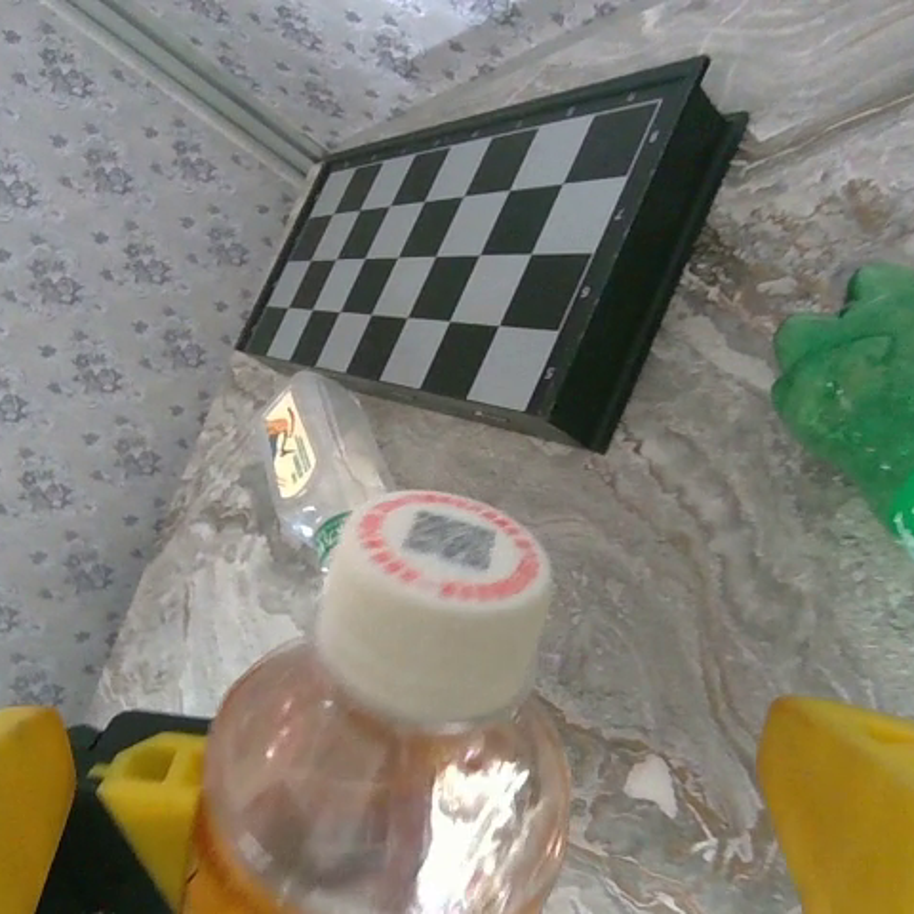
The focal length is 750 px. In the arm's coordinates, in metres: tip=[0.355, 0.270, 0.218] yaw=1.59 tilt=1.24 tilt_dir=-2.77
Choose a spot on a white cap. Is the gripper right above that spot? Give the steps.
White cap: at (429, 593)
Going straight down, the gripper lands at: (416, 739)
Gap right in the picture ≈ 0.014 m
Gap up in the picture ≈ 0.012 m
Picture right, in the arm's axes = (cos(yaw), sin(yaw)) = (cos(1.59), sin(1.59)) = (-0.019, 1.000)
Picture up, in the arm's axes = (-sin(yaw), cos(yaw)) = (-1.000, -0.019)
Move = gap right * picture right + gap up * picture up = 0.014 * (-0.019, 1.000) + 0.012 * (-1.000, -0.019) = (-0.012, 0.014) m
New position = tip + move = (0.355, 0.270) + (-0.012, 0.014) = (0.343, 0.284) m
Length of the move = sqrt((-0.012)^2 + 0.014^2) = 0.018 m
Lined up (within 0.02 m)? 0.018 < 0.02, so yes
